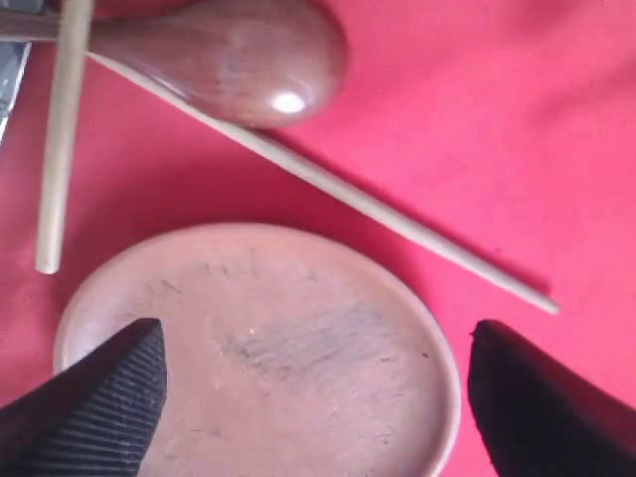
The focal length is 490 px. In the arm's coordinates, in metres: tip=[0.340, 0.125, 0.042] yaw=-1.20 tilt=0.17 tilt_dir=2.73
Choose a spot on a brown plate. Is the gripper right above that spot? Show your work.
Brown plate: at (312, 368)
Going straight down, the gripper lands at: (329, 259)
Offset right in the picture: about -0.005 m
Offset up in the picture: about -0.048 m
Picture right, in the arm's axes = (cos(yaw), sin(yaw)) = (cos(-1.20), sin(-1.20)) = (0.362, -0.932)
Picture up, in the arm's axes = (-sin(yaw), cos(yaw)) = (0.932, 0.362)
Move = offset right * picture right + offset up * picture up = -0.005 * (0.362, -0.932) + (-0.048) * (0.932, 0.362) = (-0.047, -0.013) m
New position = tip + move = (0.340, 0.125) + (-0.047, -0.013) = (0.293, 0.112) m
Length of the move = sqrt((-0.047)^2 + (-0.013)^2) = 0.049 m
Lined up (within 0.02 m)? 0.049 >= 0.02, so no
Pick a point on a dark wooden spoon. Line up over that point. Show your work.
Dark wooden spoon: at (256, 64)
Going straight down, the gripper lands at: (329, 259)
Offset right in the picture: about -0.021 m
Offset up in the picture: about 0.060 m
Picture right, in the arm's axes = (cos(yaw), sin(yaw)) = (cos(-1.20), sin(-1.20)) = (0.362, -0.932)
Picture up, in the arm's axes = (-sin(yaw), cos(yaw)) = (0.932, 0.362)
Move = offset right * picture right + offset up * picture up = -0.021 * (0.362, -0.932) + 0.060 * (0.932, 0.362) = (0.048, 0.041) m
New position = tip + move = (0.340, 0.125) + (0.048, 0.041) = (0.388, 0.166) m
Length of the move = sqrt(0.048^2 + 0.041^2) = 0.063 m
Lined up before the move (within 0.02 m)? 0.063 >= 0.02, so no
